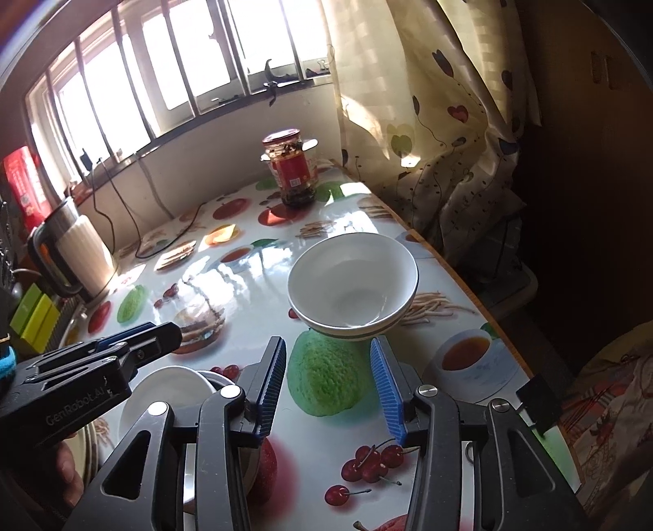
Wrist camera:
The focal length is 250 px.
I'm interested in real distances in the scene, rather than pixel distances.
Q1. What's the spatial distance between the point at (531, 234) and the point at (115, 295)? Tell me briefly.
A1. My estimate is 113.8 cm.

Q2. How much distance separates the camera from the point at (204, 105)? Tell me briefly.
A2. 47.8 cm, roughly.

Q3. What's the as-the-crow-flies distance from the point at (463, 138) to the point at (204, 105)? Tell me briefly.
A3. Just about 62.6 cm.

